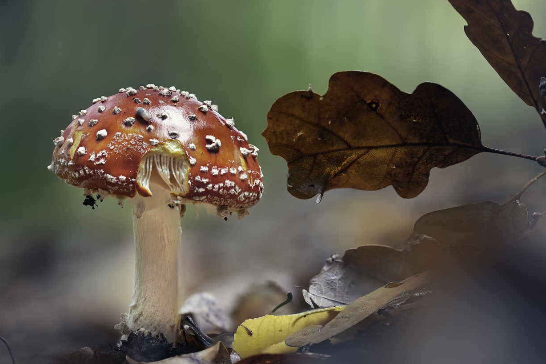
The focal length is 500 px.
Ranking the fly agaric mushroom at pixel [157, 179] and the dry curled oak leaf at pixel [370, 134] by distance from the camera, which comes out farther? The fly agaric mushroom
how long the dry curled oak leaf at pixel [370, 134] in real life 8.0 centimeters
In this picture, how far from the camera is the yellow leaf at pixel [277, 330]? 18.5 centimeters
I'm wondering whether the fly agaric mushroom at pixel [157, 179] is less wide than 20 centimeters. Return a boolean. True
